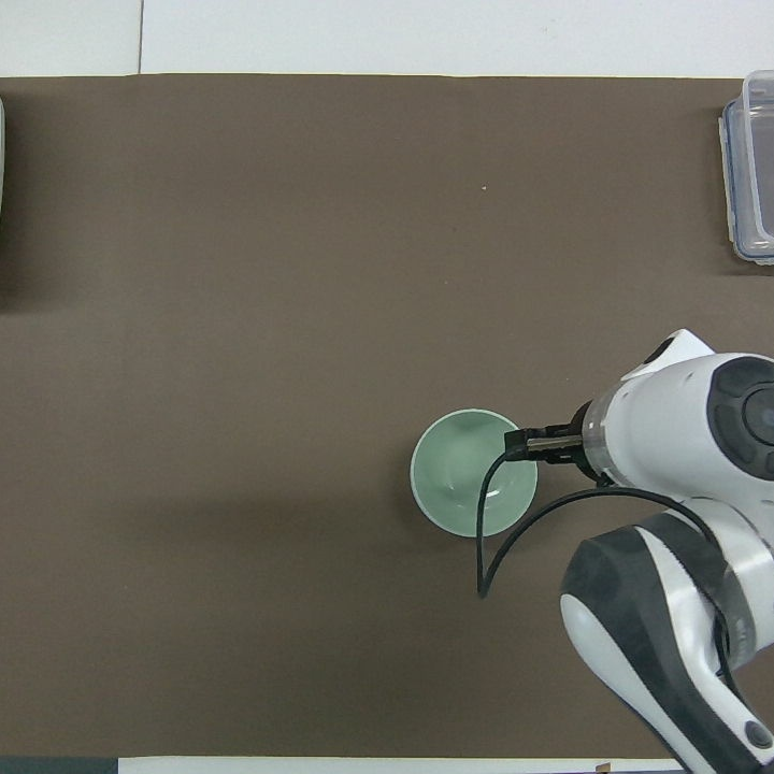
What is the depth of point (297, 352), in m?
0.86
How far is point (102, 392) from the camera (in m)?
0.85
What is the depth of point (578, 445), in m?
0.59
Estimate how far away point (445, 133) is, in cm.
89.3
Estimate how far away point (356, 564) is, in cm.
83.9
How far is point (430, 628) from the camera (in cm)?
82.6
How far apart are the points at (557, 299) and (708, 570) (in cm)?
50.7
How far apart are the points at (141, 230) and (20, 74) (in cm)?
25.5
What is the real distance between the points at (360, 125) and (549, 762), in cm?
76.8
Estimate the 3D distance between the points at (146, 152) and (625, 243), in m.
0.59
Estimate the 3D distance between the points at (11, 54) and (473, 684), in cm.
94.2
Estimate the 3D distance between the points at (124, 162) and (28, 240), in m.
0.15
